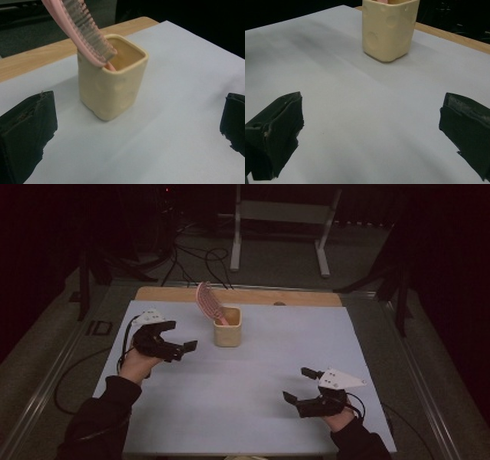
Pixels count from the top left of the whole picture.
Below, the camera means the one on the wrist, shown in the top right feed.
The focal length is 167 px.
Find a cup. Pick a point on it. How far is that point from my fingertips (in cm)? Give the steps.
Where the fingertips would meet: pixel (367, 101), depth ≈ 11.2 cm
Cup: pixel (389, 29), depth ≈ 27.9 cm
Forward = object depth - fingertip depth = 27.9 - 11.2 = 16.7 cm
Right of the fingertips ≈ 5.0 cm
Down from the fingertips ≈ -11.1 cm
Total distance = sqrt(forward^2 + right^2 + down^2) = sqrt(16.7^2 + 5.0^2 + (-11.1)^2) = 20.7 cm
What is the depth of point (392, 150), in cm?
19.6
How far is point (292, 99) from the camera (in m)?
0.08
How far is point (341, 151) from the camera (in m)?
0.20
